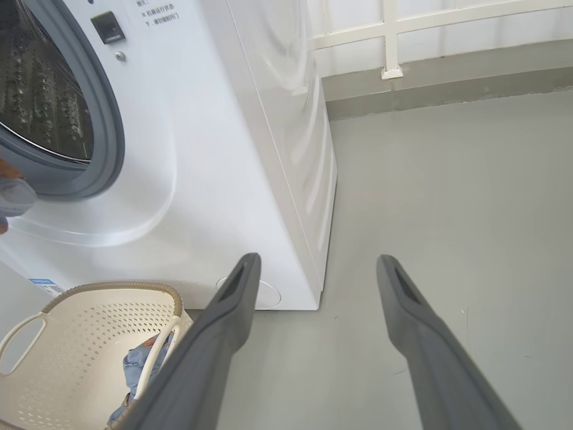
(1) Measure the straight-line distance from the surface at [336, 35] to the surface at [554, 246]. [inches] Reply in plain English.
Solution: It comes to 33.8 inches.
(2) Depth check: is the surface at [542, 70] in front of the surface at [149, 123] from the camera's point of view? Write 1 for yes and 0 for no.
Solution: 0
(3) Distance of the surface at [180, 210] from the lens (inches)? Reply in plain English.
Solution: The camera is 14.8 inches from the surface at [180, 210].
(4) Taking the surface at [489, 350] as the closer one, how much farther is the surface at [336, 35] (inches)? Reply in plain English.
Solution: It's 22.1 inches farther away.
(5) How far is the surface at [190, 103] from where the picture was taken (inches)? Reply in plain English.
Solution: The depth is 10.7 inches.
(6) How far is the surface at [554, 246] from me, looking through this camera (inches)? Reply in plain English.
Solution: Looks like 18.5 inches.
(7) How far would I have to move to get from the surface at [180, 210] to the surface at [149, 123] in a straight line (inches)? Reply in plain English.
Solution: It's about 4.3 inches.
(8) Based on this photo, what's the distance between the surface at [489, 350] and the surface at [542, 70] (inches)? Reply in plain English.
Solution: Estimated: 34.3 inches.
